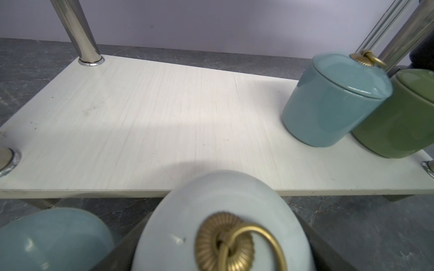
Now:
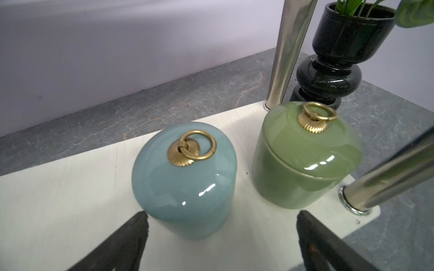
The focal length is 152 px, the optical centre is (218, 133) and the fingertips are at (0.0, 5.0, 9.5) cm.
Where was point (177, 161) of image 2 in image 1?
[359, 62]
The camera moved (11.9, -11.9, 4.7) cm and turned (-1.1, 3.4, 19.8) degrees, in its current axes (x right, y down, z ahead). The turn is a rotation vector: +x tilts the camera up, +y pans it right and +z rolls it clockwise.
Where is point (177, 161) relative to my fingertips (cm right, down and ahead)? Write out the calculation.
Match in image 1: (359, 62)
Lens distortion: small
Without the rotation = (359, 62) rotated by (1.1, -3.4, -19.8) degrees = (314, 21)
Parallax in y = 21 - 161 = -140 px
Pixels from centre = 21 - 133 = -112 px
Depth = (focal length * move down - pixels from centre * move ahead) / parallax = (152 * (-11.9) - (-112) * 4.7) / (-140) = (-1808.8 - (-526.4)) / (-140) = -1282.4 / (-140) = 9.2 cm
Right of the camera = (x - centre x) * depth / focal length = (177 - 218) * 9.2 / 152 = -2.5 cm
Down from the camera = (y - centre y) * depth / focal length = (161 - 133) * 9.2 / 152 = 1.7 cm
Offset = (right, down, depth) - fingertips = (-2.5, 1.7, 9.2) - (0.0, 5.0, 9.5) = (-2.5, -3.3, -0.3) cm
Between the fingers? no
